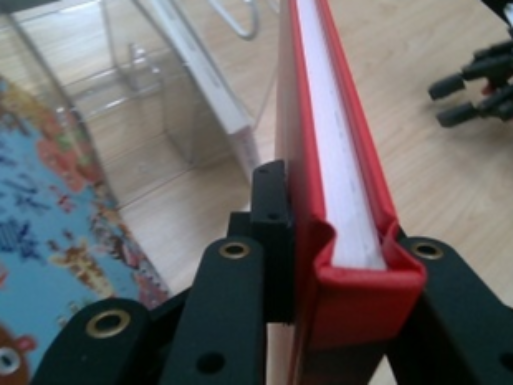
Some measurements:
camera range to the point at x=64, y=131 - 34.9 cm.
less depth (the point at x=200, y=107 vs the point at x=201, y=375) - The point at x=201, y=375.
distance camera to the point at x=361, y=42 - 49.8 cm.
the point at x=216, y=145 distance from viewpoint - 37.9 cm.
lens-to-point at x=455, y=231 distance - 39.8 cm.
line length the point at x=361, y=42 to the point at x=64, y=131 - 38.3 cm.
